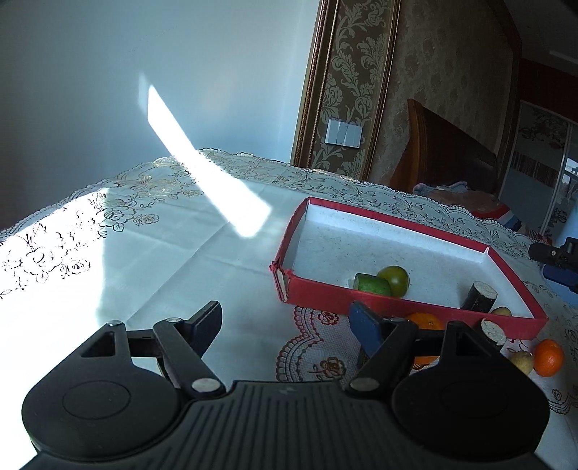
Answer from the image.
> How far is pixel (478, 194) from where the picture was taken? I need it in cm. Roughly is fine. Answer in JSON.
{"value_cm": 142}
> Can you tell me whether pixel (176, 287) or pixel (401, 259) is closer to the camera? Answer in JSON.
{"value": "pixel (176, 287)"}
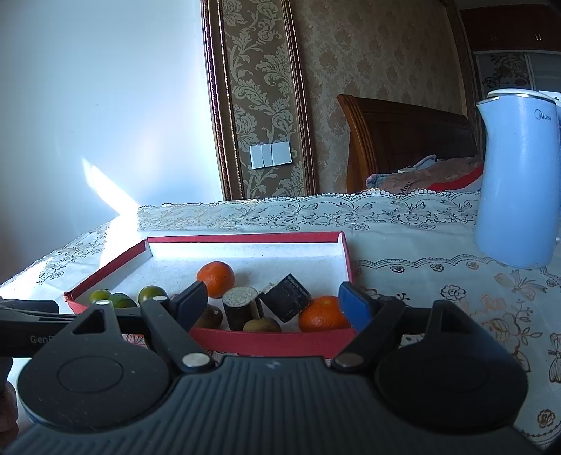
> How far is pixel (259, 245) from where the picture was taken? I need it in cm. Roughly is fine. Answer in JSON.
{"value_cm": 36}
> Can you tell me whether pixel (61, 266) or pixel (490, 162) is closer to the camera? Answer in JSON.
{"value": "pixel (490, 162)"}
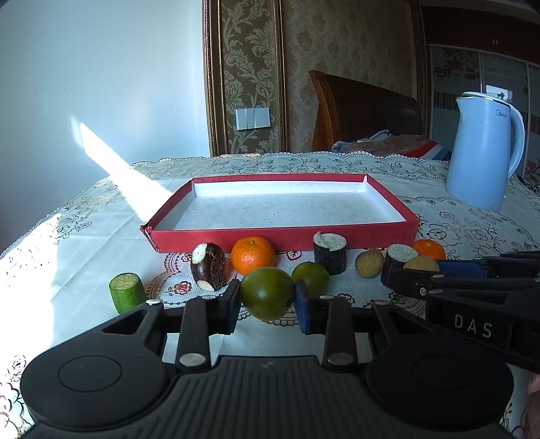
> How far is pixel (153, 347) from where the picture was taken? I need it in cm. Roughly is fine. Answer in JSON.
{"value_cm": 7}
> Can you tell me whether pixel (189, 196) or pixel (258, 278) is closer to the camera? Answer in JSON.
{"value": "pixel (258, 278)"}
